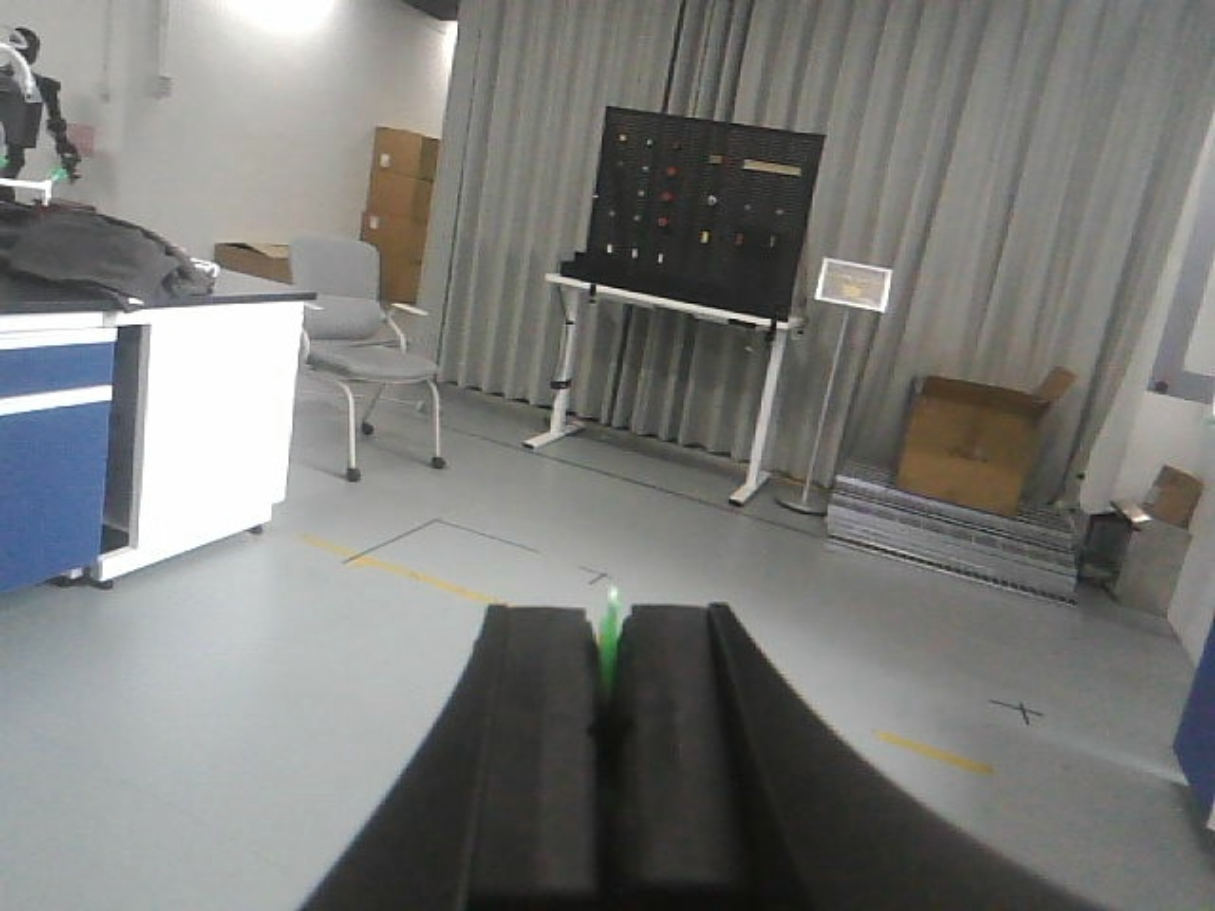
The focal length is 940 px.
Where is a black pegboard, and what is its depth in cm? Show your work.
Position in the image: (703, 200)
Endpoints: (597, 185), (805, 229)
Span in pixels = sqrt((805 - 597)^2 + (229 - 185)^2) = 213 px
Actual span: about 92.8 cm
Depth = focal length * actual span / span in pixels = 940 * 92.8 / 213 = 409.5 cm
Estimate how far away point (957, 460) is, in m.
3.88
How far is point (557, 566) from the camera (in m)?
3.01
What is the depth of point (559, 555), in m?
3.10
